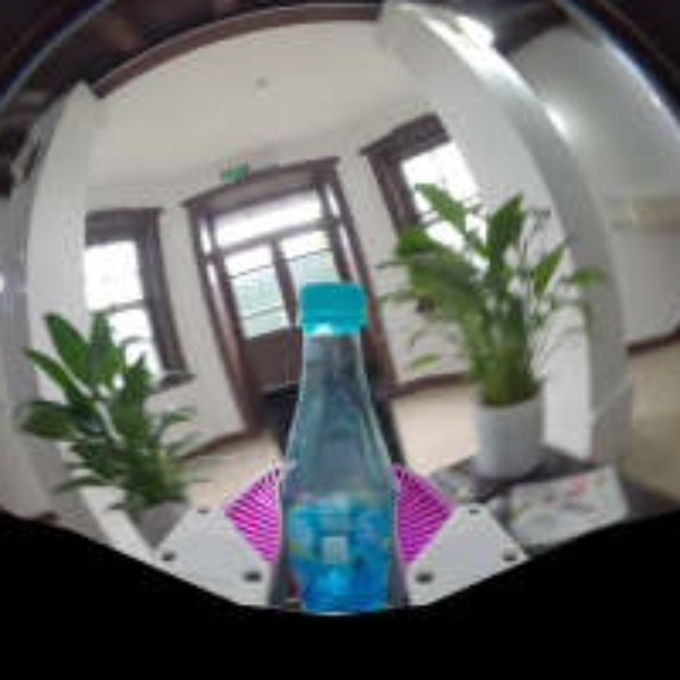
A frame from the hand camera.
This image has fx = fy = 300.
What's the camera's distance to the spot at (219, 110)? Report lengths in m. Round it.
1.9

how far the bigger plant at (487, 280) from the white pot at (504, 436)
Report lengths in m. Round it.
0.3

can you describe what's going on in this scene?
a gripper with pink ribbed fingers is around a clear bottle with a blue label. behind it is a bright room with white walls, dark wood-framed windows and a door, and there's a leafy potted plant on each side.

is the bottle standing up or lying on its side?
it looks upright, with its cap at the top.

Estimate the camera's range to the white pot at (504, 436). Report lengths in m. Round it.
0.4

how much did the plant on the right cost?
i can't tell what it cost from the photo.

